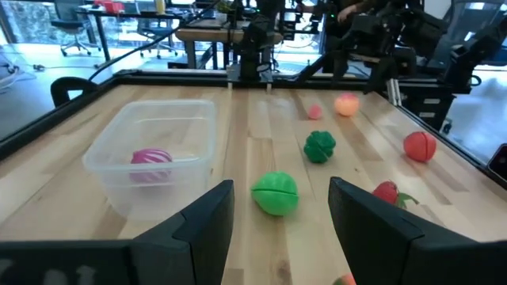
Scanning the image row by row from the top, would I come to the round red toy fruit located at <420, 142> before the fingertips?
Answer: Yes.
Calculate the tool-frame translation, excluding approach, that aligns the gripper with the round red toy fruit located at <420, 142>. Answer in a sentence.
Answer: It's 25.1 centimetres right and 8.0 centimetres down in the gripper's frame.
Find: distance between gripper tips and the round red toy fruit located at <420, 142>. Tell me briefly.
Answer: My estimate: 39.0 centimetres.
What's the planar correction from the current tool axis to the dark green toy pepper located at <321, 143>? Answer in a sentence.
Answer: Move 8.6 centimetres right and 7.3 centimetres down.
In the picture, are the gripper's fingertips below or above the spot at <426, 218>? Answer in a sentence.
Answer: In the picture, the gripper's fingertips are above the spot at <426, 218>.
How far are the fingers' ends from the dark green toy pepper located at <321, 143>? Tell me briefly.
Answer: approx 28.8 centimetres
